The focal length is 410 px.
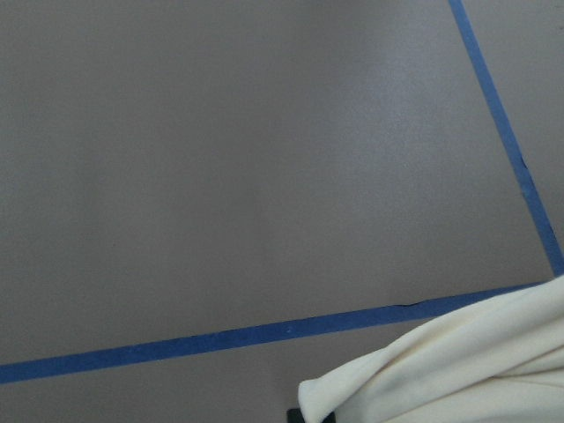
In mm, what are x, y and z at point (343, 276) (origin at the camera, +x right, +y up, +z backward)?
(36, -37, -245)

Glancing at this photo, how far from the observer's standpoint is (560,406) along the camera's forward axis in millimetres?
203

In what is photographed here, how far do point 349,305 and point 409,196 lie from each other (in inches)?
3.20

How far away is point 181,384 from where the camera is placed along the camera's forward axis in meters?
0.23

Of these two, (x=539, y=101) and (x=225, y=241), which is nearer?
(x=225, y=241)

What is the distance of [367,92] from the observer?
290mm

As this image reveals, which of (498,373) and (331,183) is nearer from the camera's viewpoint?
(498,373)

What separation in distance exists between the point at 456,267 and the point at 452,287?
1.3 centimetres

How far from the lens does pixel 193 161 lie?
10.67 inches

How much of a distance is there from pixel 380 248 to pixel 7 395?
0.23 meters

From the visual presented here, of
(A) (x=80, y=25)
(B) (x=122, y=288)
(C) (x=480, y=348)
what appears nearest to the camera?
(C) (x=480, y=348)

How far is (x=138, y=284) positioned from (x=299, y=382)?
109mm

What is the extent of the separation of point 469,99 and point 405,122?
5.1cm

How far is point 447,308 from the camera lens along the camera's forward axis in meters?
0.24

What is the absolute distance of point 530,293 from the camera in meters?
0.21

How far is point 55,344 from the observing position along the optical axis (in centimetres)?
23.2

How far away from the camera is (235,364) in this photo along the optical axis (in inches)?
9.01

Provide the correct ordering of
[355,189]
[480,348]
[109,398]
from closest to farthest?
[480,348] < [109,398] < [355,189]

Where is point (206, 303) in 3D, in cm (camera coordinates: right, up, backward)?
(-4.4, -5.3, -24.0)

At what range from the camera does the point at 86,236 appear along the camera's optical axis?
0.832ft

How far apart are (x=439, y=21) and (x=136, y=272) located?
0.28 metres

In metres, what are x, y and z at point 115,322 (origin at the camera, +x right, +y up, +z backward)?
(-0.096, -0.063, -0.236)
